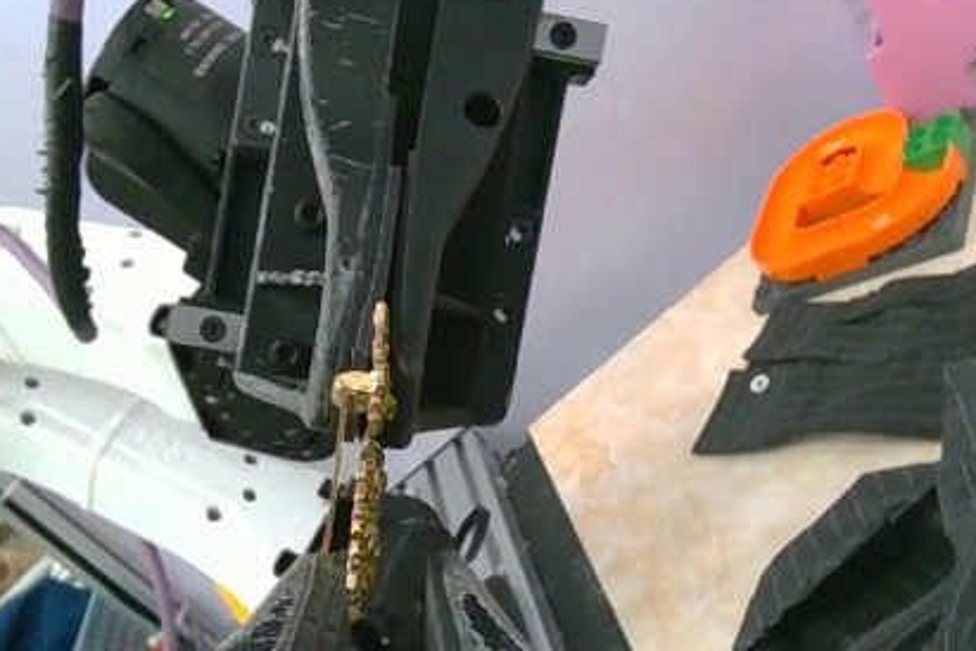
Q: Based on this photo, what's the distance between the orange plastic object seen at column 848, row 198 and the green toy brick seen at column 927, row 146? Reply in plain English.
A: It comes to 51 millimeters.
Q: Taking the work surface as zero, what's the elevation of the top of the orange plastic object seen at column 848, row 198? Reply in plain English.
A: It reaches 31 millimeters.
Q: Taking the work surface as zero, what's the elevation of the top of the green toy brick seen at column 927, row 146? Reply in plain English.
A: It reaches 31 millimeters.
